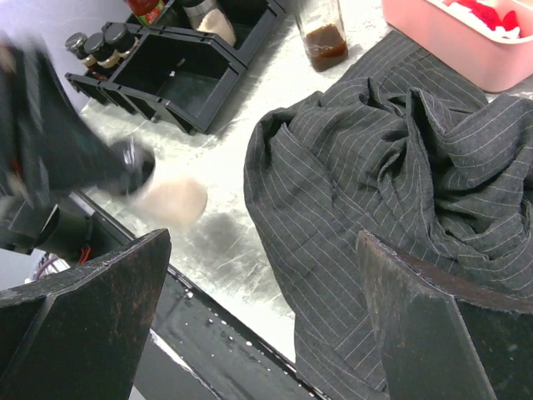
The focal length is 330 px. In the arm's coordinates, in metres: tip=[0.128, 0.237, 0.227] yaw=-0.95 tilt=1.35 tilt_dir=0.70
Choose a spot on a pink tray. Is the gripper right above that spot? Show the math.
Pink tray: pixel (495, 64)
Where the gripper would land: (339, 301)
Offset right in the image: about 0.184 m
Offset up in the image: about 0.225 m
Image right, in the arm's axes = (cos(yaw), sin(yaw)) = (cos(-0.95), sin(-0.95)) = (0.582, -0.813)
Image up, in the arm's axes = (-sin(yaw), cos(yaw)) = (0.813, 0.582)
Move = offset right * image right + offset up * image up = 0.184 * (0.582, -0.813) + 0.225 * (0.813, 0.582) = (0.290, -0.019) m
Goal = tip + move = (0.128, 0.237) + (0.290, -0.019) = (0.418, 0.218) m
Length of the move = sqrt(0.290^2 + (-0.019)^2) = 0.291 m
Lined up (within 0.02 m)? 0.291 >= 0.02, so no
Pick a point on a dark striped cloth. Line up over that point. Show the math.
Dark striped cloth: pixel (402, 154)
Where the gripper would land: (339, 301)
Offset right in the image: about 0.078 m
Offset up in the image: about 0.133 m
Image right, in the arm's axes = (cos(yaw), sin(yaw)) = (cos(-0.95), sin(-0.95)) = (0.582, -0.813)
Image up, in the arm's axes = (-sin(yaw), cos(yaw)) = (0.813, 0.582)
Move = offset right * image right + offset up * image up = 0.078 * (0.582, -0.813) + 0.133 * (0.813, 0.582) = (0.154, 0.014) m
Goal = tip + move = (0.128, 0.237) + (0.154, 0.014) = (0.282, 0.251) m
Length of the move = sqrt(0.154^2 + 0.014^2) = 0.155 m
Lined up to begin with (within 0.02 m)? 0.155 >= 0.02, so no
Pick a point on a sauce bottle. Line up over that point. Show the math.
Sauce bottle: pixel (319, 18)
Where the gripper would land: (339, 301)
Offset right in the image: about 0.013 m (measured parallel to the ground, though from here the point appears left of the landing spot)
Offset up in the image: about 0.333 m
Image right, in the arm's axes = (cos(yaw), sin(yaw)) = (cos(-0.95), sin(-0.95)) = (0.582, -0.813)
Image up, in the arm's axes = (-sin(yaw), cos(yaw)) = (0.813, 0.582)
Move = offset right * image right + offset up * image up = 0.013 * (0.582, -0.813) + 0.333 * (0.813, 0.582) = (0.278, 0.183) m
Goal = tip + move = (0.128, 0.237) + (0.278, 0.183) = (0.406, 0.420) m
Length of the move = sqrt(0.278^2 + 0.183^2) = 0.333 m
Lined up to begin with (within 0.02 m)? 0.333 >= 0.02, so no
